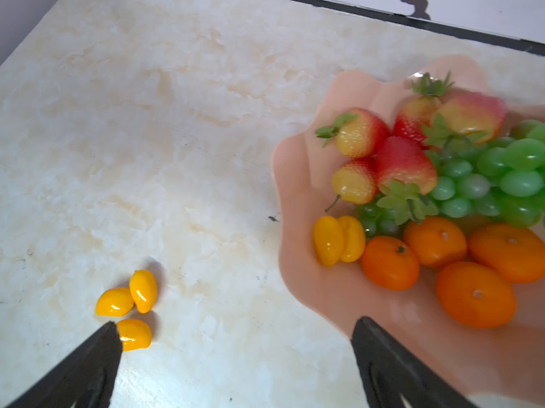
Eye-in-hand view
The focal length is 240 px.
**Question:** Relative to where the hand is now, is the fruit bowl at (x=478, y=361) left or right?
1: right
2: left
**Answer:** 1

**Question:** Gripper-frame vertical error to the fruit bowl?
1: 7.8 cm up
2: 7.8 cm down
**Answer:** 2

**Question:** the strawberry at (x=359, y=130) less than 50 cm from the end effector fingertips
1: Yes
2: No
**Answer:** 1

**Question:** gripper has to go right for the small yellow tomato at (x=114, y=304)?
1: Yes
2: No
**Answer:** 2

